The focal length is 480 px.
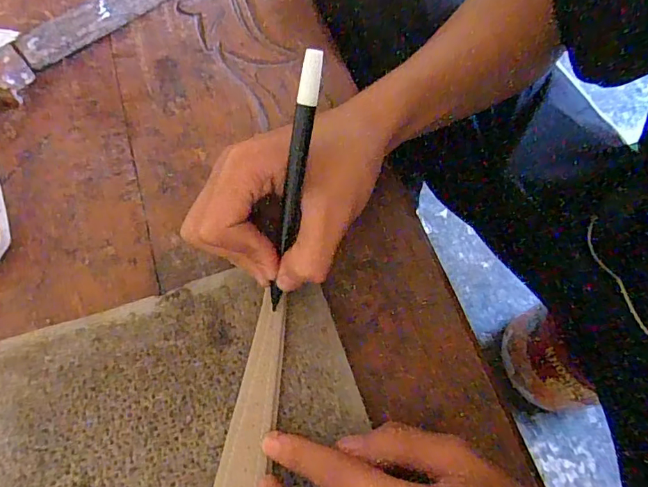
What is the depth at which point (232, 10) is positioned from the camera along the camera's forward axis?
0.393 metres

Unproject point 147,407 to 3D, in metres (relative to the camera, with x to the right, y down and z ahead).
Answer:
(-0.093, 0.086, 0.252)

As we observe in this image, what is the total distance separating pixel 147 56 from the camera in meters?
0.369

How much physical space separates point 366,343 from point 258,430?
80 millimetres

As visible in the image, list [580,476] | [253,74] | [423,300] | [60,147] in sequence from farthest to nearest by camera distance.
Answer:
1. [580,476]
2. [253,74]
3. [60,147]
4. [423,300]

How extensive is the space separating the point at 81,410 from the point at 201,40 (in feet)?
0.914

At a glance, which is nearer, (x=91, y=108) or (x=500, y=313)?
(x=91, y=108)

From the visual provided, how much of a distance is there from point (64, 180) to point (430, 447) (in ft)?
0.927

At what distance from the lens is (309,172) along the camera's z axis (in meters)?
0.236

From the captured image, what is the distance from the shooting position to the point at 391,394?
269mm

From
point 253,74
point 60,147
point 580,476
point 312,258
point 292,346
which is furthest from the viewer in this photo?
point 580,476

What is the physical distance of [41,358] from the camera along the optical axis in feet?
0.850

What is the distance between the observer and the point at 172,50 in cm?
37.3

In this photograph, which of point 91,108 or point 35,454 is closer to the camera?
point 35,454

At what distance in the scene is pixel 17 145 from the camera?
331 mm

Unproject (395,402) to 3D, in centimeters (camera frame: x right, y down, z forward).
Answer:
(4.0, 8.8, 26.6)

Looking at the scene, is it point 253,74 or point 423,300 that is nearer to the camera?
point 423,300

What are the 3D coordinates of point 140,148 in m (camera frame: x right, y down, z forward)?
(-0.129, -0.067, 0.337)

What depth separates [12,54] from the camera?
0.342m

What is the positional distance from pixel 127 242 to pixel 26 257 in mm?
61

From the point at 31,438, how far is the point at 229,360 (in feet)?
0.342

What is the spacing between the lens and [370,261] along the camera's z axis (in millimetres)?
308

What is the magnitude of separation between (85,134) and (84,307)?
12.8 centimetres
